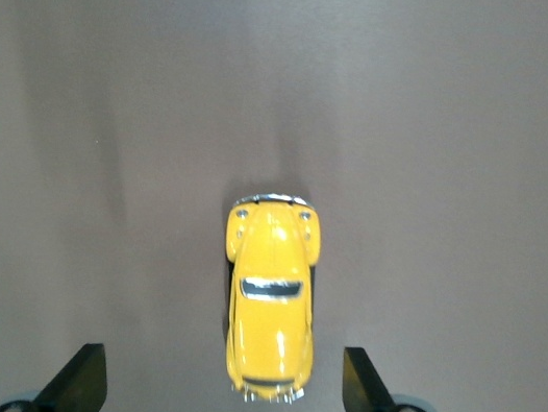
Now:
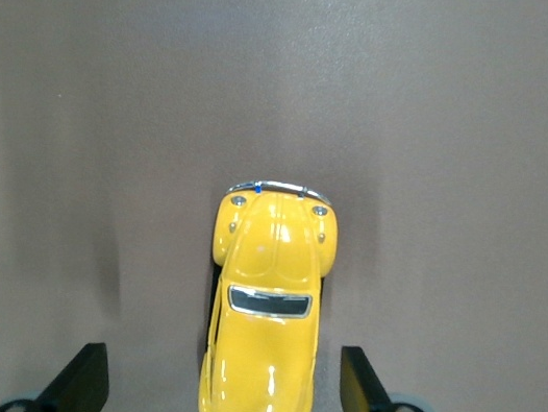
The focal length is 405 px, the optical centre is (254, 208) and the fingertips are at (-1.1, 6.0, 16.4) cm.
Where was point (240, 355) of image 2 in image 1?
[254, 329]
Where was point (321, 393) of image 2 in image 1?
[321, 354]
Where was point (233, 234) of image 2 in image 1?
[240, 239]
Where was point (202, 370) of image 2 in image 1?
[227, 342]
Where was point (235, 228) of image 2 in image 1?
[242, 235]
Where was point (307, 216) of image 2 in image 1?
[296, 220]
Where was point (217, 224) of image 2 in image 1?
[227, 232]
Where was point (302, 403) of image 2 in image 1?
[305, 359]
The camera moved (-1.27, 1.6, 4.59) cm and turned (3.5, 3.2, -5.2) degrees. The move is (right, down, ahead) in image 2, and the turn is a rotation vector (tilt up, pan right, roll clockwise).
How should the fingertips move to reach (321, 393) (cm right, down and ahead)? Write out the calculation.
Match in image 1: (321, 354)
Lens distortion: small
Corrected for the turn = (321, 354) rotated by (-3.5, -3.2, 5.2) degrees = (285, 386)
Disparity in x = 285 - 321 = -36 px
Pixels from centre = 285 - 254 = 31 px
Depth = (focal length * move right - pixels from centre * move ahead) / disparity = (405 * (-1.27) - 31 * 4.59) / (-36) = (-514.35 - 142.29) / (-36) = -656.64 / (-36) = 18.2 cm
Right of the camera = (x - centre x) * depth / focal length = (321 - 254) * 18.2 / 405 = 3.0 cm
Down from the camera = (y - centre y) * depth / focal length = (393 - 208) * 18.2 / 405 = 8.3 cm
Offset = (right, down, depth) - fingertips = (3.0, 8.3, 18.2) - (-1.1, 6.0, 16.4) = (4.1, 2.3, 1.8) cm
Is that point where the fingertips would close? no
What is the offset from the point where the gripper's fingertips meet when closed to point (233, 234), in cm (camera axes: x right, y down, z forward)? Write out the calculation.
Match in image 1: (240, 239)
Lens distortion: small
Corrected for the turn = (240, 239) rotated by (-3.5, -3.2, 5.2) degrees = (213, 262)
Disparity in y = 262 - 234 = 28 px
Pixels from centre = 262 - 208 = 54 px
Depth = (focal length * move down - pixels from centre * move ahead) / disparity = (405 * 1.6 - 54 * 4.59) / 28 = (648 - 247.86) / 28 = 400.14 / 28 = 14.3 cm
Right of the camera = (x - centre x) * depth / focal length = (233 - 254) * 14.3 / 405 = -0.7 cm
Down from the camera = (y - centre y) * depth / focal length = (234 - 208) * 14.3 / 405 = 0.9 cm
Offset = (right, down, depth) - fingertips = (-0.7, 0.9, 14.3) - (-1.1, 6.0, 16.4) = (0.4, -5.1, -2.1) cm
Is that point where the fingertips would close? no
